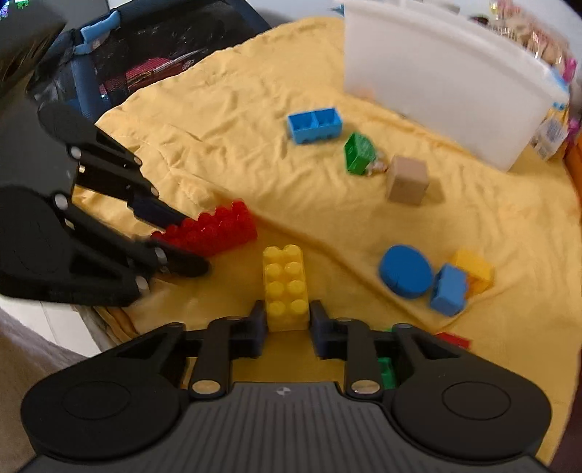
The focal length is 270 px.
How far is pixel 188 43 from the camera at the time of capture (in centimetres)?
72.9

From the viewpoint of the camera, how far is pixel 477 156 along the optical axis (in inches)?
9.56

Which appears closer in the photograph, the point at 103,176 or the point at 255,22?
the point at 103,176

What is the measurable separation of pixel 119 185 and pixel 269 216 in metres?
0.110

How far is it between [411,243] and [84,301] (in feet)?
0.677

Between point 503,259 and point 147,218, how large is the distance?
277 millimetres

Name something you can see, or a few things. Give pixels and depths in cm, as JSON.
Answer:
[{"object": "yellow brick", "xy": [286, 287], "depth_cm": 13.9}]

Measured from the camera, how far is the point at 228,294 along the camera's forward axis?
6.71 inches

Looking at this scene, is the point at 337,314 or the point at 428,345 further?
the point at 337,314

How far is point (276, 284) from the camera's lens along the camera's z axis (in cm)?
13.7

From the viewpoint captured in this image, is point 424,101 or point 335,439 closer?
point 335,439

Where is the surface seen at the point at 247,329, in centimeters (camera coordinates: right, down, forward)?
(-1.7, 3.3, 10.4)

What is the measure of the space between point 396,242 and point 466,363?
0.462ft

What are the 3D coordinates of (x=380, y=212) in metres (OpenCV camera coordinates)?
(0.072, -0.027, 0.207)

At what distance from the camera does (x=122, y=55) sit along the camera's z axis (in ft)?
2.187

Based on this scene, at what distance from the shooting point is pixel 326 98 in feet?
0.947

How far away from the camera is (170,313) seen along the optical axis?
153 millimetres

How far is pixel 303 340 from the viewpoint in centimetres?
15.2
